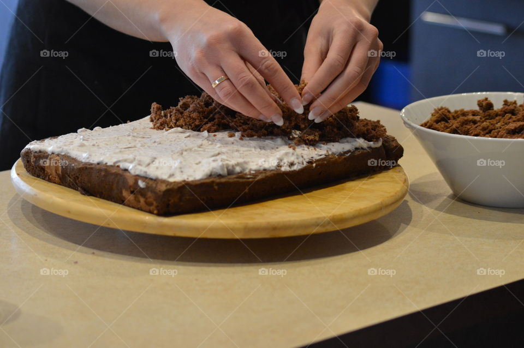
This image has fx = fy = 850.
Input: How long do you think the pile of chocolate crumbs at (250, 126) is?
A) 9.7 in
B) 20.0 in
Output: A
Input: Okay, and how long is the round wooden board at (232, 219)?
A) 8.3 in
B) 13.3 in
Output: B
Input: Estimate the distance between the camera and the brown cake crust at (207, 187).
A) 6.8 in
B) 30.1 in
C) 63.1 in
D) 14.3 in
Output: B
